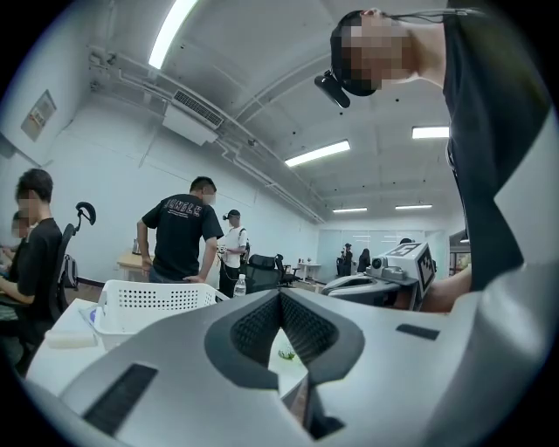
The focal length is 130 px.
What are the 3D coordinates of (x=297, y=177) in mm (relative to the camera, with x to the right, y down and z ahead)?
(602, -1589, 4312)

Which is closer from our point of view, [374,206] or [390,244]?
[390,244]

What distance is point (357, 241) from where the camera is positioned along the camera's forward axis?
5075mm

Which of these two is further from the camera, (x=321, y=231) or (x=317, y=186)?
(x=321, y=231)

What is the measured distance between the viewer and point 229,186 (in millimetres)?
2973

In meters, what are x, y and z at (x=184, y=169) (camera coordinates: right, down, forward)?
(-1.878, -1.082, 2.173)

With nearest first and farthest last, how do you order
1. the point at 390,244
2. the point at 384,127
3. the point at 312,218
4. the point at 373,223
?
the point at 384,127
the point at 390,244
the point at 373,223
the point at 312,218

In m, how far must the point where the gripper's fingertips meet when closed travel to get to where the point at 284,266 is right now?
4.020

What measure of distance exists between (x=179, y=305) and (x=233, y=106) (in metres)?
2.906

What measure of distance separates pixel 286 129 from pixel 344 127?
1271 mm

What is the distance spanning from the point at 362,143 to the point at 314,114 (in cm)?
135.9

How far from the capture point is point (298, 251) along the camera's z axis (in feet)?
16.956

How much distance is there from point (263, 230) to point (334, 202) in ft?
12.336

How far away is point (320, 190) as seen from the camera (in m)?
5.351

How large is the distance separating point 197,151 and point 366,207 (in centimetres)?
525.7

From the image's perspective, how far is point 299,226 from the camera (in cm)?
528.9

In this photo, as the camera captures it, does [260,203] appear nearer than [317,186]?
Yes

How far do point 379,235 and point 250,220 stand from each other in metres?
5.046

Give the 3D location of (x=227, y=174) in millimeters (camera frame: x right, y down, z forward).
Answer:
(-1249, -1205, 2929)

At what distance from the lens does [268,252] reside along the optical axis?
3894 mm

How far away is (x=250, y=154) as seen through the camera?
295.7cm

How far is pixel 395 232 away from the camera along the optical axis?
4.303 meters

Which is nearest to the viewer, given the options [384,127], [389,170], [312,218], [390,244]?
[384,127]

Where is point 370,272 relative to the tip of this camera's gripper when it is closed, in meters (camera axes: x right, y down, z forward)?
(0.149, 0.031, 0.084)

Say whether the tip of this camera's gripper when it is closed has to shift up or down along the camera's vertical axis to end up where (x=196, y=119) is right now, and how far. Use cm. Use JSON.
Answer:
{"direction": "up", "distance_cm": 178.6}

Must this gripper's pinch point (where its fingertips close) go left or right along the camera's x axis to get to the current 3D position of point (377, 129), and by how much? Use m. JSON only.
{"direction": "right", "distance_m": 2.065}

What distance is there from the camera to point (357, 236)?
16.860 ft
